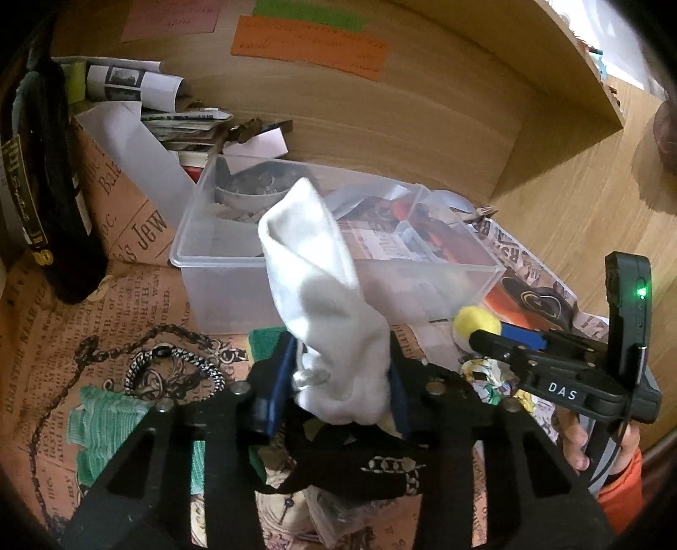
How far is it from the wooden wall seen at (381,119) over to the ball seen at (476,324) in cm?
31.2

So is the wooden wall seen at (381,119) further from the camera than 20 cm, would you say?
yes

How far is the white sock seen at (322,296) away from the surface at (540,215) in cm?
47.1

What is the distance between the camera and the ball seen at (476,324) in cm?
19.7

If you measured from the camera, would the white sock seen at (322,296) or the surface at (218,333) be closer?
white sock seen at (322,296)

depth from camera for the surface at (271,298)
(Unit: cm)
15.1

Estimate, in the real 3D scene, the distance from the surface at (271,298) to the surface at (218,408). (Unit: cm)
8.9

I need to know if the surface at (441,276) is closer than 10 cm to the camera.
no

